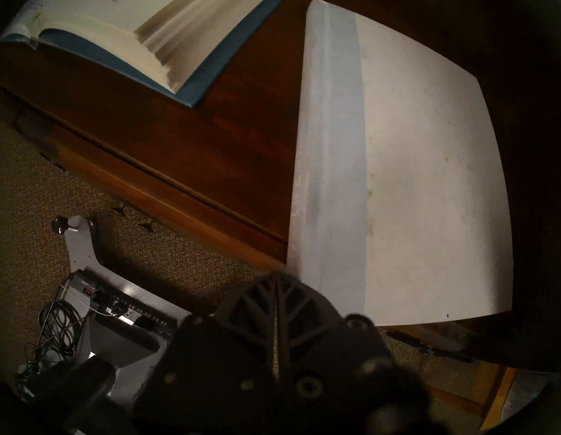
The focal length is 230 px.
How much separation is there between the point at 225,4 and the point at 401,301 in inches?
8.67

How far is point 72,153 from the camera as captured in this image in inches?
4.78

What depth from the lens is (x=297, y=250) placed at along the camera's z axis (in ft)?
0.400

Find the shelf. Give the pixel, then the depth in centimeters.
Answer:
[209,156], 13.2 centimeters

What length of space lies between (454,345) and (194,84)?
0.284 m

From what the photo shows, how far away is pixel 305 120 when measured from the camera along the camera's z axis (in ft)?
0.455

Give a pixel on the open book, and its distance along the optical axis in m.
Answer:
[119,31], 0.088 m

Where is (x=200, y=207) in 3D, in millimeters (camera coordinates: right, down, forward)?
(-48, -6, 133)

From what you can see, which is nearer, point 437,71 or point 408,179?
point 408,179

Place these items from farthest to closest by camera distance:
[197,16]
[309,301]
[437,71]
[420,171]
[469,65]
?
1. [469,65]
2. [437,71]
3. [420,171]
4. [197,16]
5. [309,301]

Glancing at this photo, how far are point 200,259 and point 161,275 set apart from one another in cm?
15.5

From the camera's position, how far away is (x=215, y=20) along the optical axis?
0.127 meters

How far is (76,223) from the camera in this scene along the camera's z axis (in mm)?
657

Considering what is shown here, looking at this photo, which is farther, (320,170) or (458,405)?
(458,405)

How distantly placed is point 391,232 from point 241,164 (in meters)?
0.098

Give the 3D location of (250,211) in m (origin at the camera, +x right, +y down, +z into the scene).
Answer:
(-0.018, -0.004, 0.132)

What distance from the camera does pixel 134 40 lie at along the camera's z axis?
0.091 meters

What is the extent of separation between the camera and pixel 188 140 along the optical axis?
0.427 feet

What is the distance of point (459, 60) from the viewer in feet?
0.669
